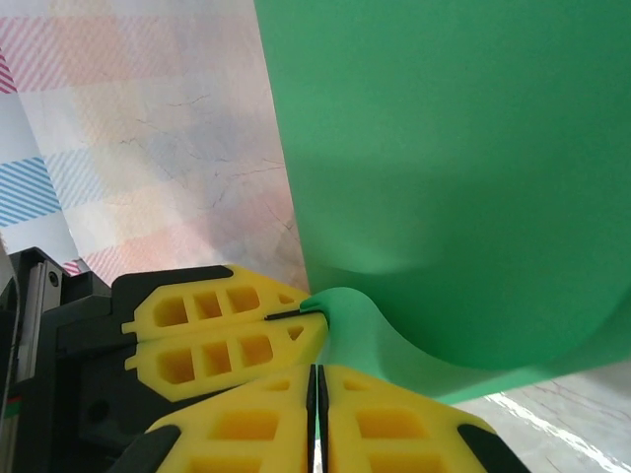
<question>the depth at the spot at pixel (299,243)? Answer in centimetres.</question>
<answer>14.5 centimetres.</answer>
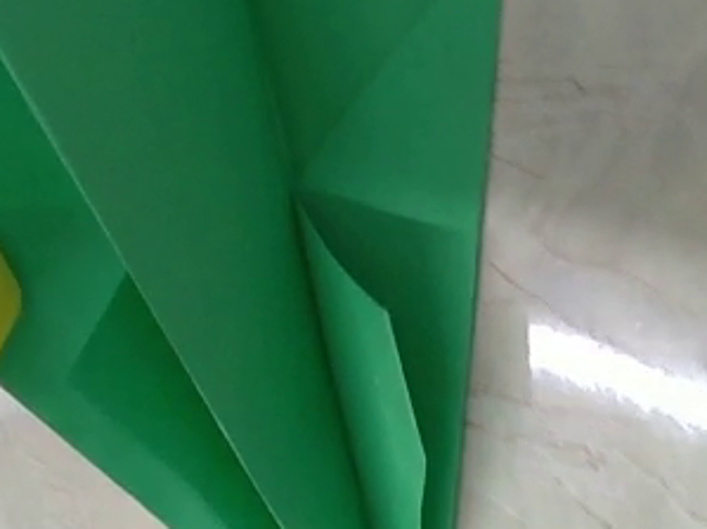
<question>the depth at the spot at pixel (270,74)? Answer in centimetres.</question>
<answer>13.6 centimetres.</answer>
